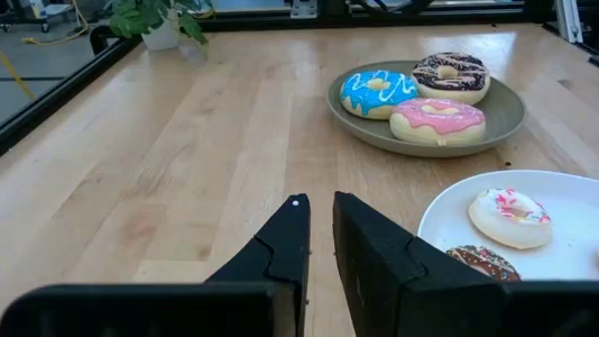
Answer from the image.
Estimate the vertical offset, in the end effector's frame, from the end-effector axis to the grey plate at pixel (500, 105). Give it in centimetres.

4.0 down

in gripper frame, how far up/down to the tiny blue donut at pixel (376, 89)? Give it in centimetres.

2.9 down

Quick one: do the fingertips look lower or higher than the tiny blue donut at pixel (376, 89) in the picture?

lower

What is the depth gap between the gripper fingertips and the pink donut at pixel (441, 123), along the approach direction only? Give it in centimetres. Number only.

20.4

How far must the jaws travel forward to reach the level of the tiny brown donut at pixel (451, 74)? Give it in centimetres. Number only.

30.1

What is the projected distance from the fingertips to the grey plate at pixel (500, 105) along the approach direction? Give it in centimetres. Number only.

26.9

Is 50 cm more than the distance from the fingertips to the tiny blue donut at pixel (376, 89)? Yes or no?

yes

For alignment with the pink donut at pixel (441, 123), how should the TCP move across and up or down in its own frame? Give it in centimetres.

12.6 right, 4.0 down

